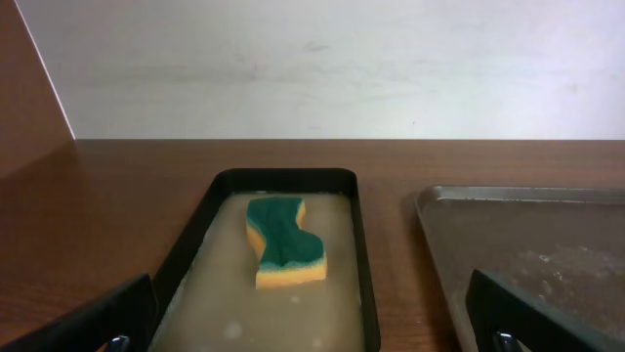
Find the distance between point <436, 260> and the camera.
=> I'd estimate 0.321 meters.
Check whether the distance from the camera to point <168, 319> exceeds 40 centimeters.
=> No.
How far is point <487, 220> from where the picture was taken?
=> Its depth is about 0.389 meters.
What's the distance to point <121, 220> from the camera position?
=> It's 0.414 meters away.
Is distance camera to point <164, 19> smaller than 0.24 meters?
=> No.
